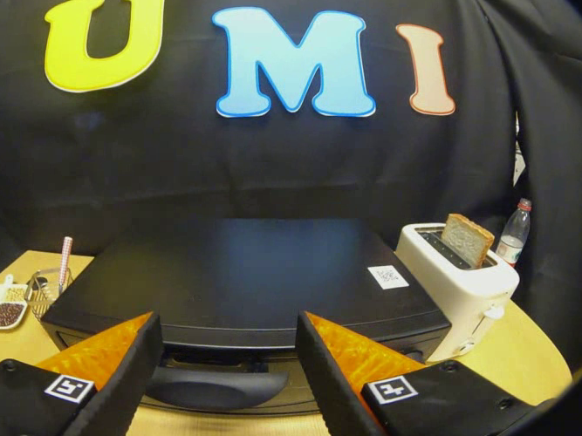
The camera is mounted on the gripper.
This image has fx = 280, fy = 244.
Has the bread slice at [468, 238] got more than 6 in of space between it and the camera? yes
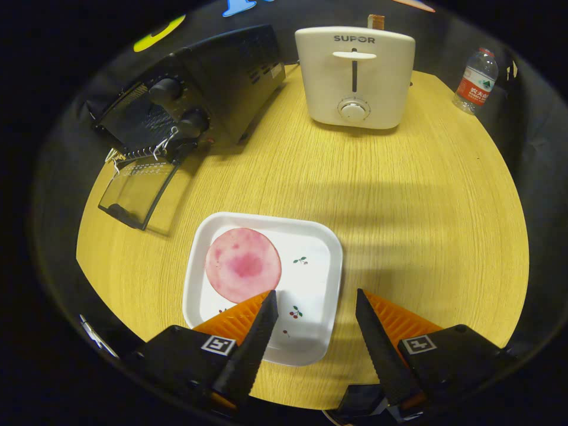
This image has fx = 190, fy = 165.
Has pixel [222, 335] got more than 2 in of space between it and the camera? yes
